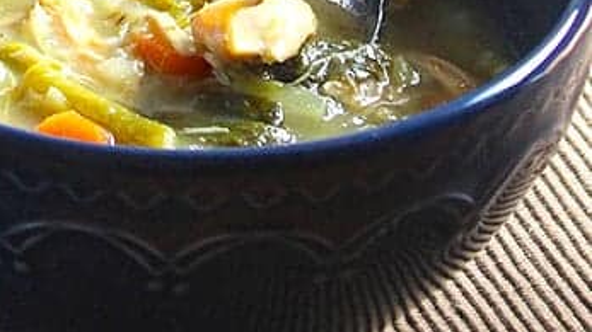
Camera distance of the green bean at pixel <86, 99>?
A. 353 millimeters B. 778 millimeters C. 524 millimeters
Answer: C. 524 millimeters
